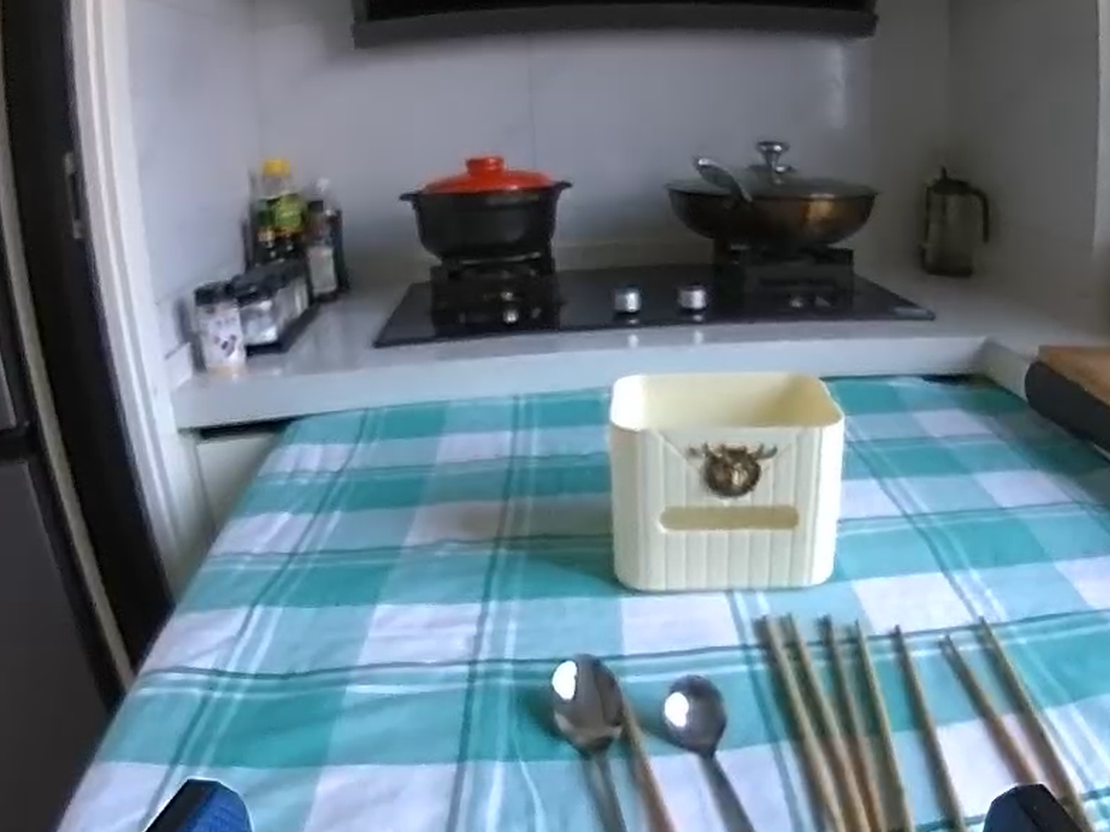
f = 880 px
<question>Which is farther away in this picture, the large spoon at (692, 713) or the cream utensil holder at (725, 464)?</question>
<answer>The cream utensil holder</answer>
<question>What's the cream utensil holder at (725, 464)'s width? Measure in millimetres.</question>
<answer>159 millimetres</answer>
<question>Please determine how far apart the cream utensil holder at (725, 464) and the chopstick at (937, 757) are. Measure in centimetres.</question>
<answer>24.2 centimetres</answer>
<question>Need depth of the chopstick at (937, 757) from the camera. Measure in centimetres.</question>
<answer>46.1 centimetres</answer>
